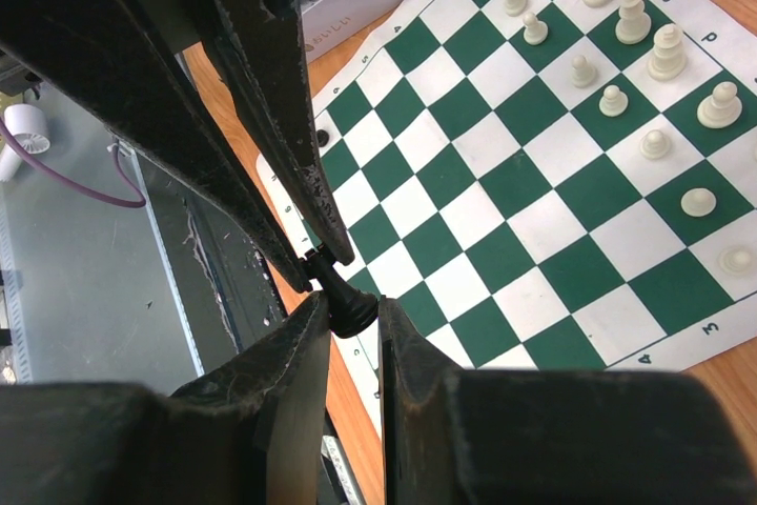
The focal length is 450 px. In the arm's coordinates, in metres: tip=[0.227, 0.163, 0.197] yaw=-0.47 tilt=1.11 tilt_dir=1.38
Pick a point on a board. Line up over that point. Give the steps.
Board: pixel (541, 257)
Going straight down, the gripper lands at: (498, 312)
Error right in the picture ≈ 0.032 m
Error up in the picture ≈ 0.035 m
Picture right, in the arm's axes = (cos(yaw), sin(yaw)) = (cos(-0.47), sin(-0.47)) = (0.892, -0.453)
Picture up, in the arm's axes = (-sin(yaw), cos(yaw)) = (0.453, 0.892)
Move = error right × picture right + error up × picture up = 0.032 × (0.892, -0.453) + 0.035 × (0.453, 0.892) = (0.044, 0.017) m
Goal = tip + move = (0.227, 0.163) + (0.044, 0.017) = (0.271, 0.180) m
Length of the move = √(0.044² + 0.017²) = 0.047 m
Lined up before the move (within 0.02 m)? 0.047 ≥ 0.02, so no
